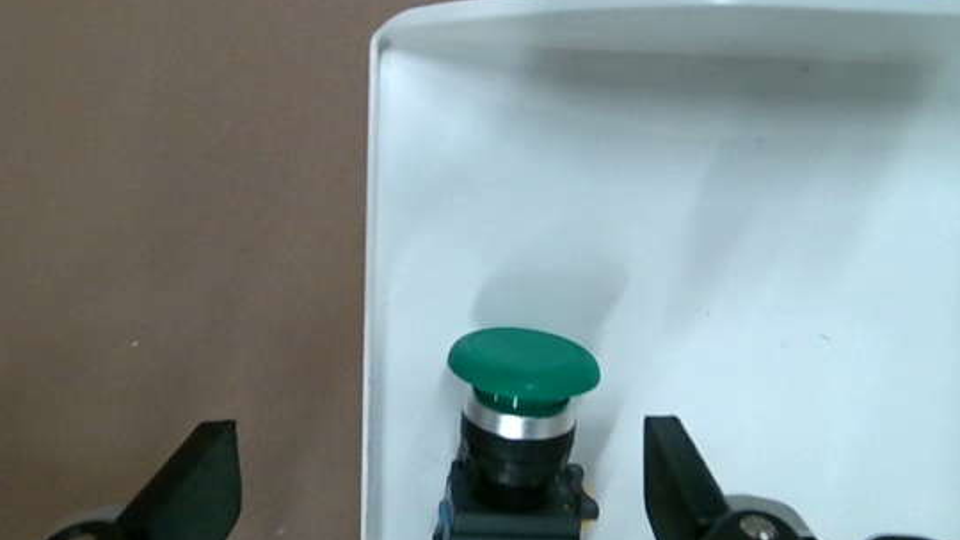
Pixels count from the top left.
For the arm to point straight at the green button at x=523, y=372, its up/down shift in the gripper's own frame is 0.014 m up.
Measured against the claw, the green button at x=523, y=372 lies right.
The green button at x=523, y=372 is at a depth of 0.164 m.
